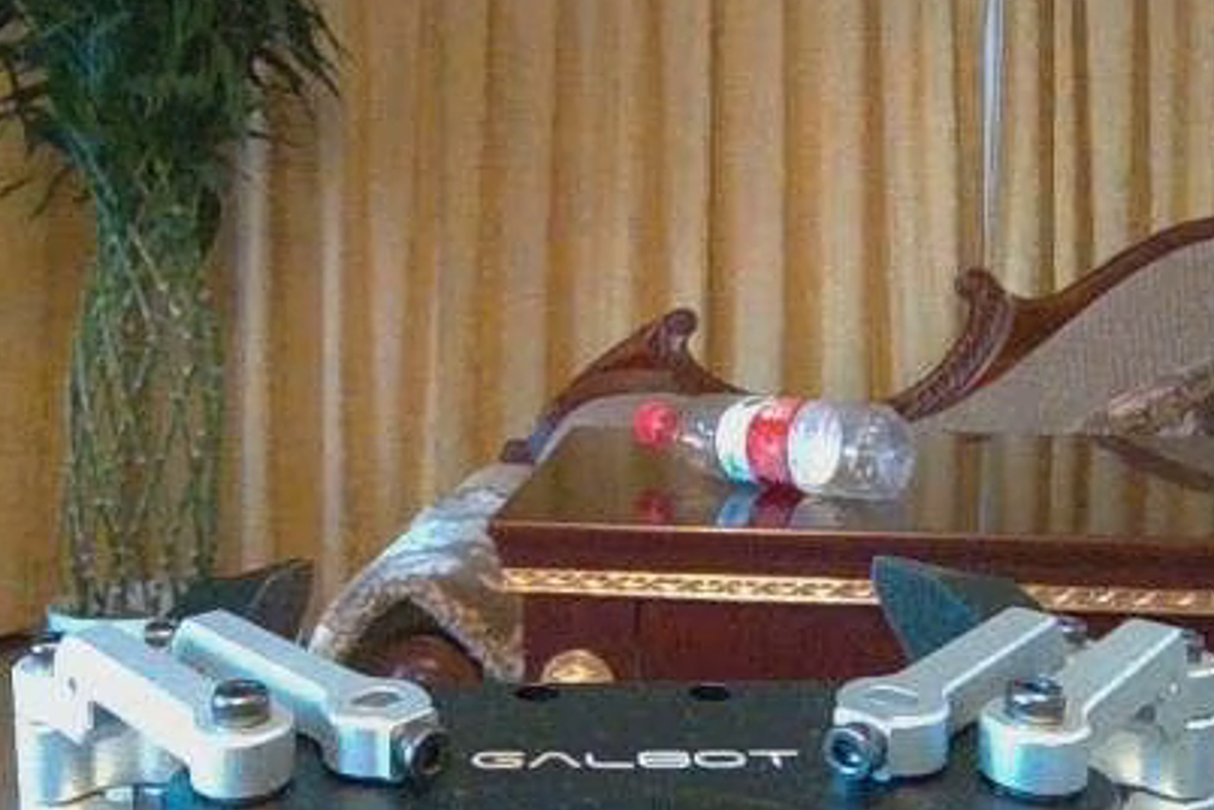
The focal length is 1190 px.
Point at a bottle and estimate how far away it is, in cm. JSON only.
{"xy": [822, 448], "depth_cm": 77.4}
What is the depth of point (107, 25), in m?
2.049
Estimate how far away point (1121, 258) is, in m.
2.225
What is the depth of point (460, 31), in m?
2.856
